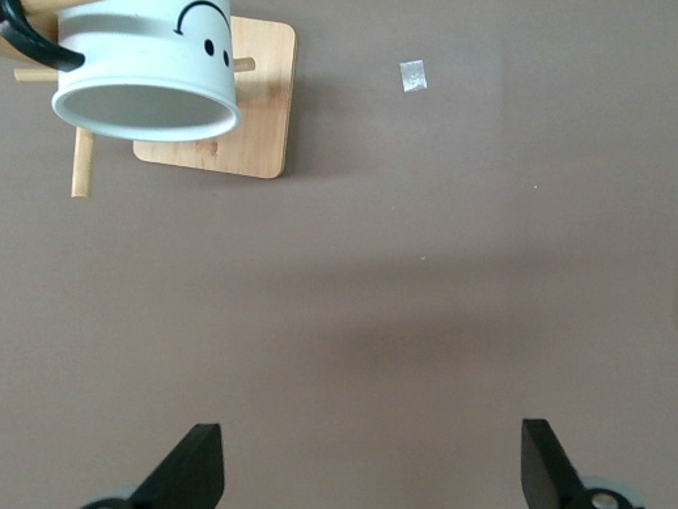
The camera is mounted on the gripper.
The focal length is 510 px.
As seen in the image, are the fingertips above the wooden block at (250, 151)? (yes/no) No.
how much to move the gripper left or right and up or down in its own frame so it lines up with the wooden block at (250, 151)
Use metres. You'd move 0.155 metres left and 0.124 metres up.
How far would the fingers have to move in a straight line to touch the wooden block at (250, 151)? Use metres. approx 0.430 metres
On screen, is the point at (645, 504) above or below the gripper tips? In the picture, the point at (645, 504) is below the gripper tips.
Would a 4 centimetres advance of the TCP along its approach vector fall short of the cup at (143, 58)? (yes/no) Yes.
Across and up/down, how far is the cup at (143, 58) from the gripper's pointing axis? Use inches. It's 4.8 inches left and 5.7 inches up.
